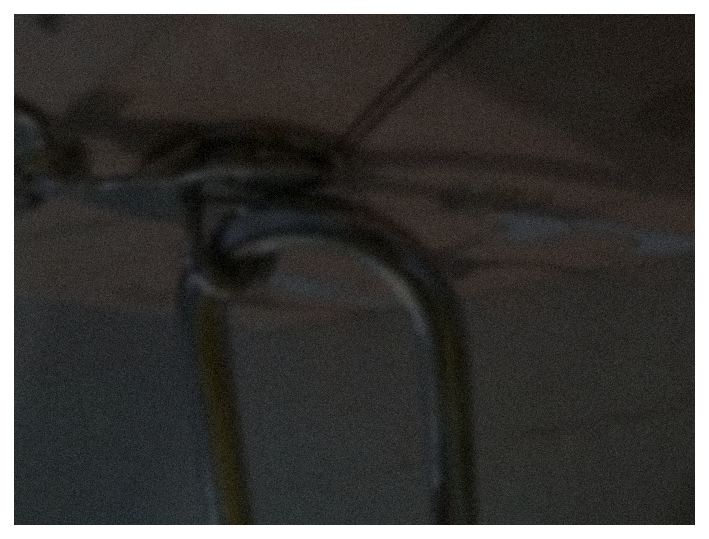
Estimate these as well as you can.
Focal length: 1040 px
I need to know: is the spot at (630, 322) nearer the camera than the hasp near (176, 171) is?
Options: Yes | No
No
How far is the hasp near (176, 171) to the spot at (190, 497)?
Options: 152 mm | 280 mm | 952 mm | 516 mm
152 mm
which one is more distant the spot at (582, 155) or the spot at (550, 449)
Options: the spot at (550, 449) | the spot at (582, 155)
the spot at (550, 449)
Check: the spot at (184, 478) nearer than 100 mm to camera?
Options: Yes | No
No
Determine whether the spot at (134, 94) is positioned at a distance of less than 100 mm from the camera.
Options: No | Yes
Yes
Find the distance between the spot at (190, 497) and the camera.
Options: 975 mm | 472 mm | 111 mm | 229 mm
229 mm
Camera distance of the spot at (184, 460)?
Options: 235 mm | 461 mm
235 mm
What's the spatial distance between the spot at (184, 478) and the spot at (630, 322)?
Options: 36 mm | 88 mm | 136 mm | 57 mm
136 mm
